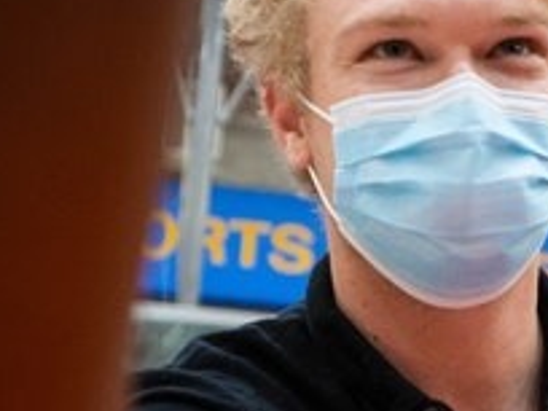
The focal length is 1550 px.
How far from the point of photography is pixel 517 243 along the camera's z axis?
1494 mm

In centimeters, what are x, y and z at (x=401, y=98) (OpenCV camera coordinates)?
(12, -10, 149)

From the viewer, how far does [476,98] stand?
1.46 m

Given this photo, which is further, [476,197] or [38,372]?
[476,197]

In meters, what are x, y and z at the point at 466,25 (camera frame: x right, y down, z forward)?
(0.18, -0.17, 1.45)

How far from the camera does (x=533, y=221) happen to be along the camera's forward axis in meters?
1.50

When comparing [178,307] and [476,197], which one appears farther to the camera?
[178,307]

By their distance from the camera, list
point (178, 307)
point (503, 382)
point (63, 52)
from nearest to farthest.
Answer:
point (63, 52)
point (503, 382)
point (178, 307)

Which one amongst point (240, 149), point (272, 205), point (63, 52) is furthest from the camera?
point (240, 149)

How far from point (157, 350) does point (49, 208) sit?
253cm

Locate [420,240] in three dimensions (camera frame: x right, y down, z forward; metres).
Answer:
(0.14, 0.03, 1.47)

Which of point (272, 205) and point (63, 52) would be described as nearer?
point (63, 52)

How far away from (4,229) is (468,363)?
1082mm

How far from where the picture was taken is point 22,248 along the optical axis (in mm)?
387

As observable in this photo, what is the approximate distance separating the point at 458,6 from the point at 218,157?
6.51 meters

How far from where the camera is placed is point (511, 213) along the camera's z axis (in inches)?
58.5

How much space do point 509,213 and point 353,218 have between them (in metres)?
0.15

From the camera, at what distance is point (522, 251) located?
1.49 m

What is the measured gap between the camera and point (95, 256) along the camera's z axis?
399 millimetres

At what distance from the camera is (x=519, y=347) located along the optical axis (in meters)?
1.46

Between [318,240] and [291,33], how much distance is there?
4.71 meters

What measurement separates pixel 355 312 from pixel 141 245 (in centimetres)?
107

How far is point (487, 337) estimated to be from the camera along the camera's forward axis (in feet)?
4.74
